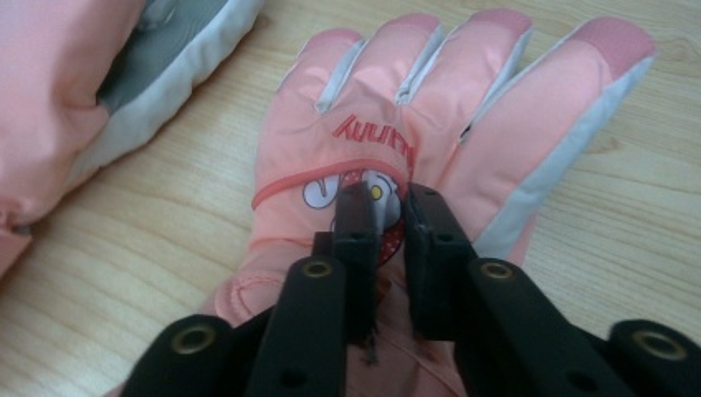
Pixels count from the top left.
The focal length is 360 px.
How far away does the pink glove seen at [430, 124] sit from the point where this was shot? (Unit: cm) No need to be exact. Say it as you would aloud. eleven centimetres
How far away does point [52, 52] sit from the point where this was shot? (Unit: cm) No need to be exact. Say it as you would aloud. ten centimetres
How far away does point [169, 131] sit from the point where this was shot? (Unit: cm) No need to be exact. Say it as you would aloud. fifteen centimetres
